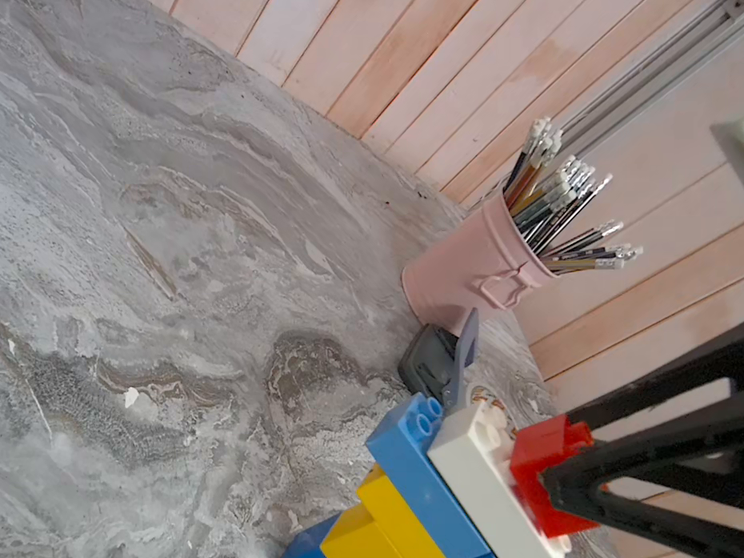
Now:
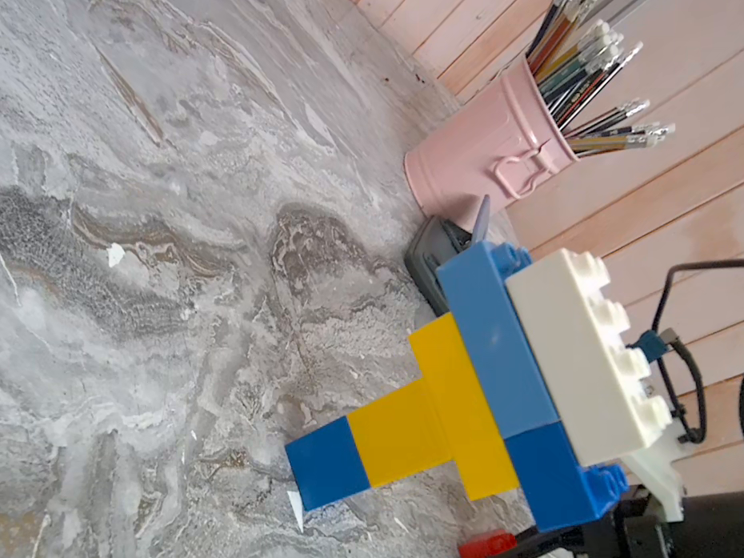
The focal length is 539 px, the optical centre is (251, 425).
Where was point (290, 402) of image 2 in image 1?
[278, 510]
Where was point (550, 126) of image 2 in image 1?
[526, 251]
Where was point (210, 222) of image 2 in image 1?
[213, 359]
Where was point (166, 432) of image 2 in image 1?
[165, 543]
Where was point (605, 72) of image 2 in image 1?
[579, 199]
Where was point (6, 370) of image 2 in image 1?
[40, 500]
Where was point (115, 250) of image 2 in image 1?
[131, 393]
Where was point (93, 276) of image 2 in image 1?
[112, 417]
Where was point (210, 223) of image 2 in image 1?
[213, 359]
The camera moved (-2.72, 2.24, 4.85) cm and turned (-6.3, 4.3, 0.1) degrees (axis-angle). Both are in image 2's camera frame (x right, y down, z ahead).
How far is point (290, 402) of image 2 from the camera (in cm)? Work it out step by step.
Match in image 1: (278, 510)
Lens distortion: small
With the camera's turn undone = (278, 510) rotated by (6.3, -4.3, -0.1) degrees = (238, 450)
Shift in x = 238 − 290 = -52 px
Pixels from centre = 238 − 251 = -13 px
Depth = (focal length × move right − pixels from centre × move ahead) / shift = (539 × (-2.72) − (-13) × 4.85) / (-52) = (-1466.08 − (-63.05)) / (-52) = -1403.03 / (-52) = 27.0 cm
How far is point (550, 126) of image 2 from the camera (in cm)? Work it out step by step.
Match in image 1: (526, 251)
Lens distortion: small, but non-square pixels can throw off triangulation
Depth by eye ≈ 40.6 cm
